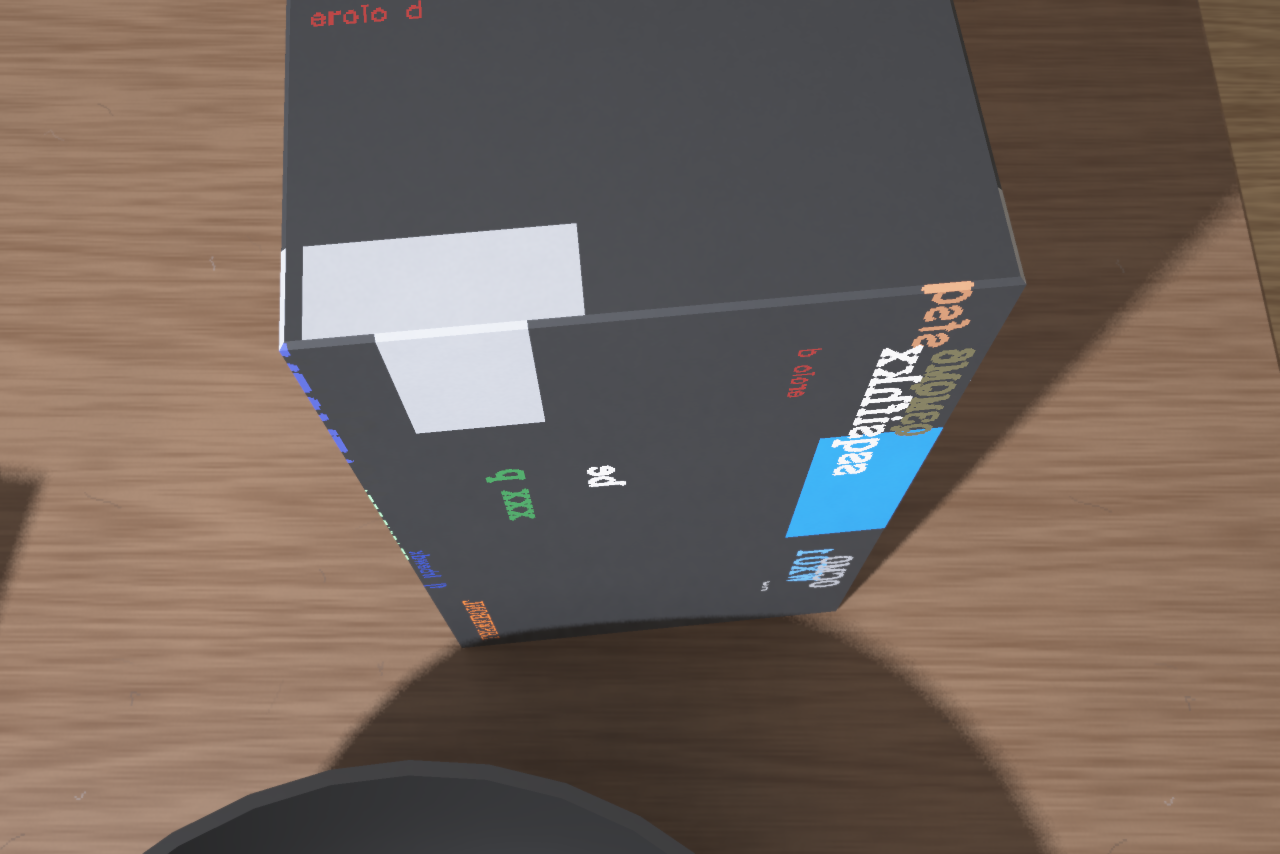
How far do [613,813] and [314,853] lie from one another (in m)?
0.067

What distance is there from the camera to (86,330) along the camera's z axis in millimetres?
337

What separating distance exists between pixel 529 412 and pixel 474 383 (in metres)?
0.013

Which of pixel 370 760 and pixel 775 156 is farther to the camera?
pixel 370 760

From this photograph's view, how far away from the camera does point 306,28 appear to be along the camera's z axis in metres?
0.169

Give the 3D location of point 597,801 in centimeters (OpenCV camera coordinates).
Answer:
(-0.8, 7.4, 23.9)

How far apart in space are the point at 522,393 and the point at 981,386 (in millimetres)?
196

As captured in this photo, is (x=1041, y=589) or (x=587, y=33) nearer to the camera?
(x=587, y=33)

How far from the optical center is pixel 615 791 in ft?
0.946

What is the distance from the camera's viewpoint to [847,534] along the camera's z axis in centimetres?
24.5

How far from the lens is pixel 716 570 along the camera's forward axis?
0.260 metres

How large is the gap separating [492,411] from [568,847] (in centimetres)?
11.9

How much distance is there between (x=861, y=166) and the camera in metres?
0.159

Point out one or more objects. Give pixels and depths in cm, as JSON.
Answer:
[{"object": "box", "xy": [636, 290], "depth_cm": 15.2}]

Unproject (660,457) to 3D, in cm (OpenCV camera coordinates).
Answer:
(0.3, 0.5, 19.6)

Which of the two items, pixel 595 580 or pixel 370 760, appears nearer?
pixel 595 580

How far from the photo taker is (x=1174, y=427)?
0.325 meters

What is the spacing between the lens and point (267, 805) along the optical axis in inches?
9.41
